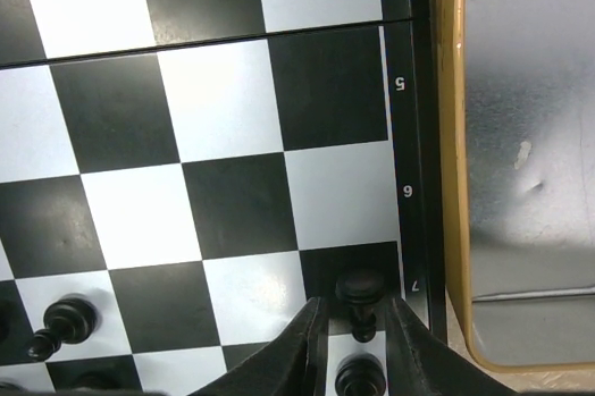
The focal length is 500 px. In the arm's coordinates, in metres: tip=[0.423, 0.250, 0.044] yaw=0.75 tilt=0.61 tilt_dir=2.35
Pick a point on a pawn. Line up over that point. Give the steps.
Pawn: at (69, 313)
Going straight down, the gripper lands at: (356, 299)
Offset right in the image: about -0.095 m
Offset up in the image: about -0.006 m
Image right, in the arm's axes = (cos(yaw), sin(yaw)) = (cos(0.75), sin(0.75)) = (0.732, 0.682)
Image up, in the arm's axes = (-sin(yaw), cos(yaw)) = (-0.682, 0.732)
Move = offset right * image right + offset up * image up = -0.095 * (0.732, 0.682) + (-0.006) * (-0.682, 0.732) = (-0.065, -0.069) m
Goal = tip + move = (0.423, 0.250) + (-0.065, -0.069) = (0.358, 0.181) m
Distance to move = sqrt((-0.065)^2 + (-0.069)^2) = 0.095 m
Lined up to begin with (within 0.02 m)? 0.095 >= 0.02, so no
